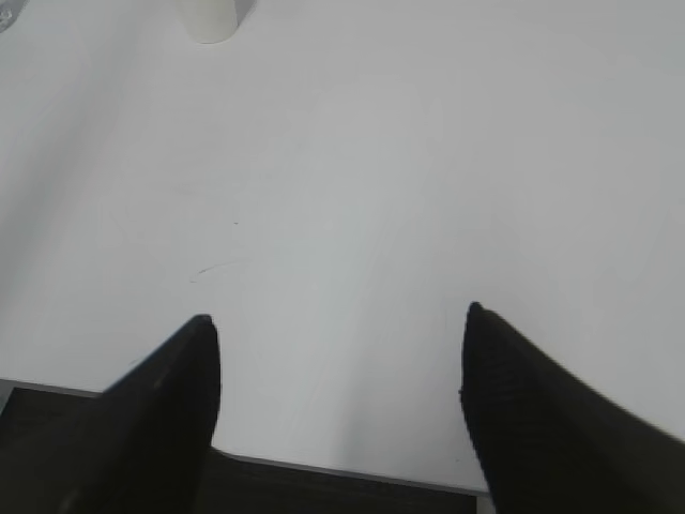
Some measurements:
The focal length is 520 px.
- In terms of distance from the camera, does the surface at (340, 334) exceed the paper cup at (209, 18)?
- no
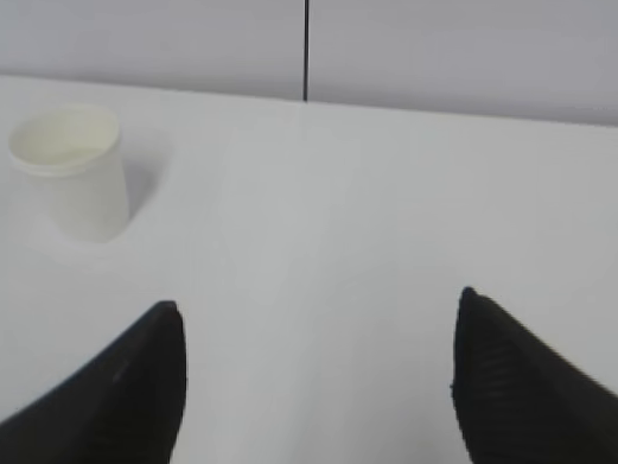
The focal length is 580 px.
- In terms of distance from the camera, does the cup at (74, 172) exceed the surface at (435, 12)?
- no
